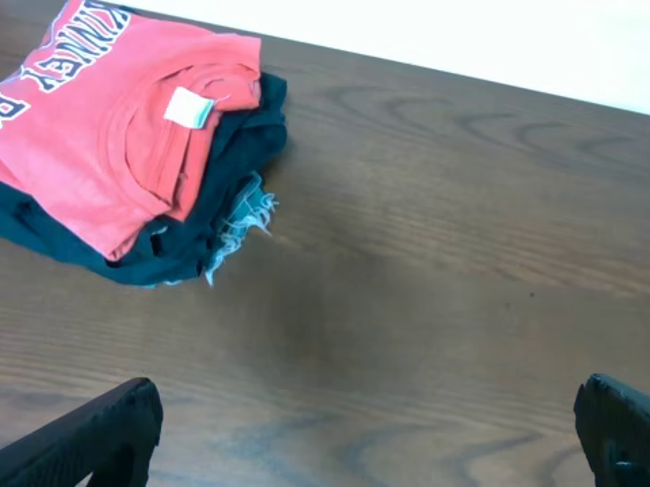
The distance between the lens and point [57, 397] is 437 mm.
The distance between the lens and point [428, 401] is 459 mm.
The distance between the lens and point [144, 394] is 93 mm.
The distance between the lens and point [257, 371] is 461 mm.
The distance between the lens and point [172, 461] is 419 mm.
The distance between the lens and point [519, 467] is 435 mm.
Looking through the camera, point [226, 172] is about 452 mm away.
